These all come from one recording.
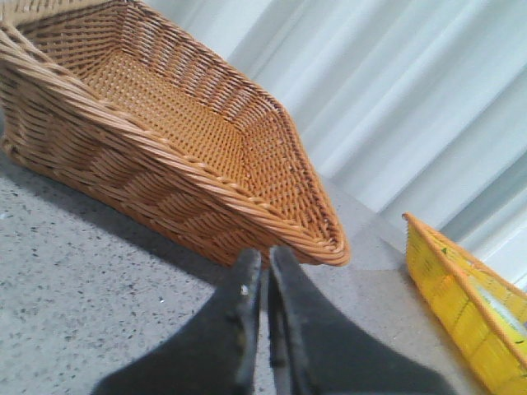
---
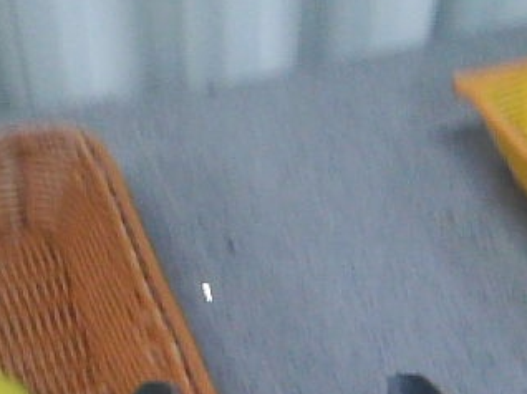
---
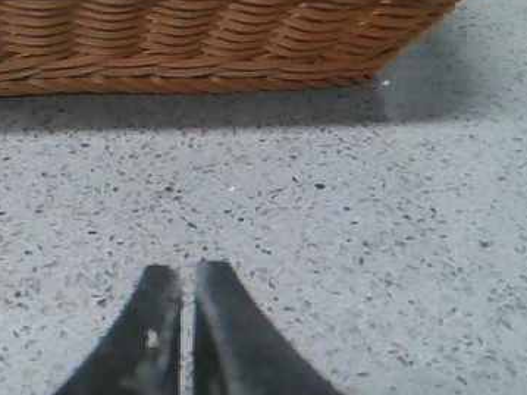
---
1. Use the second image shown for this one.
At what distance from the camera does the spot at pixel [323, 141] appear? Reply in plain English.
0.589 m or so.
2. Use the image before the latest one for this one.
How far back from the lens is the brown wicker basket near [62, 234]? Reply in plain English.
About 0.471 m from the camera.
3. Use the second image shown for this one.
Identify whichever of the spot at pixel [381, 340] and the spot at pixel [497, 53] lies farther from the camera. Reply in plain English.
Looks like the spot at pixel [497, 53].
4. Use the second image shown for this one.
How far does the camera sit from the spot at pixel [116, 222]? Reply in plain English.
The camera is 0.409 m from the spot at pixel [116, 222].
